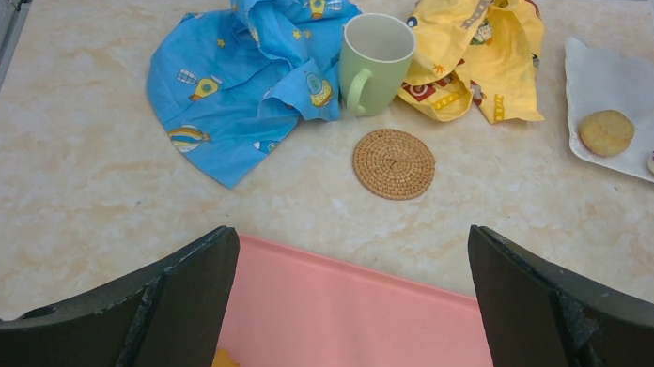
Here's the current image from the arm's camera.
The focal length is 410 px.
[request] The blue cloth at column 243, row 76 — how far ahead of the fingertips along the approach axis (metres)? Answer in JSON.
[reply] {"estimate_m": 0.342}
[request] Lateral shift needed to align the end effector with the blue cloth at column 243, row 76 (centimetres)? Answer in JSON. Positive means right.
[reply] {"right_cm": -13.3}
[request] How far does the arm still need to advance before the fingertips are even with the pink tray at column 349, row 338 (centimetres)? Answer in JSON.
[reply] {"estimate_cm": 5.0}
